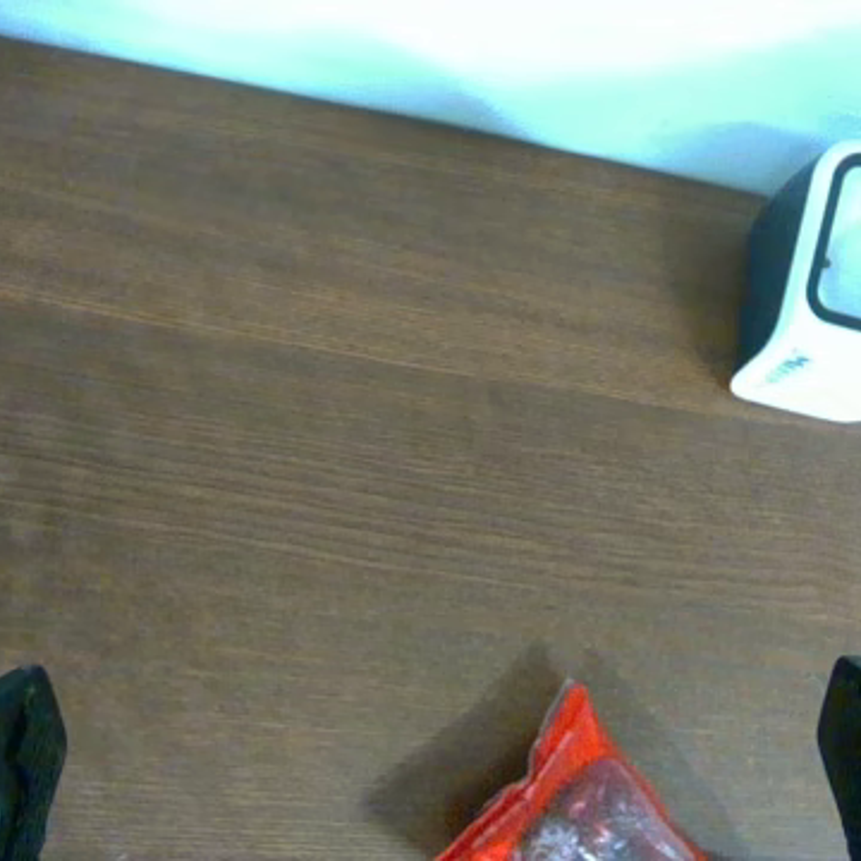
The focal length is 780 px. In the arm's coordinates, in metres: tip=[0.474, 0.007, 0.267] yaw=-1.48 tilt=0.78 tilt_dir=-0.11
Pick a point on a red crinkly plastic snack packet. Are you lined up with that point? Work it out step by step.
Red crinkly plastic snack packet: at (579, 814)
Spot straight below the gripper: (330, 681)
Offset right in the image: about 0.107 m
Offset up in the image: about -0.053 m
Image right, in the arm's axes = (cos(yaw), sin(yaw)) = (cos(-1.48), sin(-1.48)) = (0.091, -0.996)
Image up, in the arm's axes = (-sin(yaw), cos(yaw)) = (0.996, 0.091)
Move = offset right * image right + offset up * image up = 0.107 * (0.091, -0.996) + (-0.053) * (0.996, 0.091) = (-0.043, -0.111) m
Goal = tip + move = (0.474, 0.007) + (-0.043, -0.111) = (0.431, -0.104) m
Length of the move = sqrt((-0.043)^2 + (-0.111)^2) = 0.119 m
Lined up (within 0.02 m)? 0.119 >= 0.02, so no
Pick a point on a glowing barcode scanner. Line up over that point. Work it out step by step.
Glowing barcode scanner: at (857, 240)
Spot straight below the gripper: (330, 681)
Offset right in the image: about 0.244 m
Offset up in the image: about 0.211 m
Image right, in the arm's axes = (cos(yaw), sin(yaw)) = (cos(-1.48), sin(-1.48)) = (0.091, -0.996)
Image up, in the arm's axes = (-sin(yaw), cos(yaw)) = (0.996, 0.091)
Move = offset right * image right + offset up * image up = 0.244 * (0.091, -0.996) + 0.211 * (0.996, 0.091) = (0.232, -0.224) m
Goal = tip + move = (0.474, 0.007) + (0.232, -0.224) = (0.706, -0.217) m
Length of the move = sqrt(0.232^2 + (-0.224)^2) = 0.322 m
Lined up before moving (within 0.02 m)? 0.322 >= 0.02, so no
